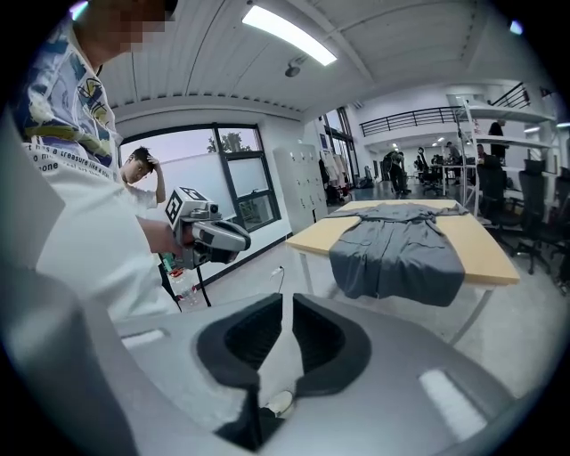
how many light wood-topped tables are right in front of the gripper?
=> Just one
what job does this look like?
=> Someone seems to be using hand-held grippers to handle or fold a grey garment.
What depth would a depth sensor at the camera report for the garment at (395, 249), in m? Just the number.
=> 0.40
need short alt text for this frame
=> Fisheye gripper view of grey clothing laid out in a workshop
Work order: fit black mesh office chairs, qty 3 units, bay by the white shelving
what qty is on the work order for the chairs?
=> The work order lists 3 units.
